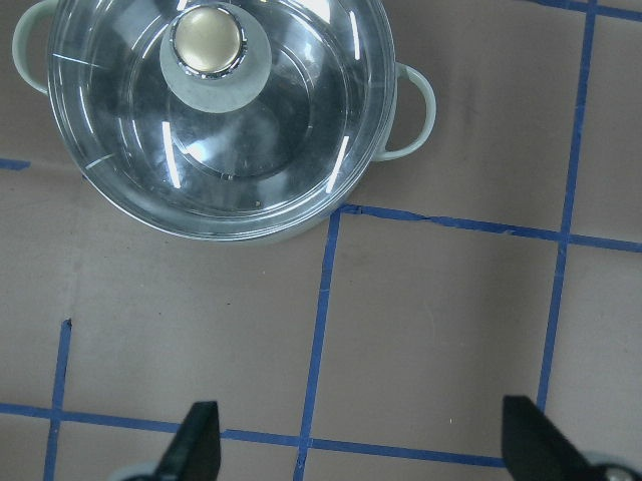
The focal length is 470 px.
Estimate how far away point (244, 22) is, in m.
0.28
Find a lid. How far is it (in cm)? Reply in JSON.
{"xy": [224, 120], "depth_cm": 41.6}
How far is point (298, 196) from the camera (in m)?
0.34
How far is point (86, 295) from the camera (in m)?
0.45
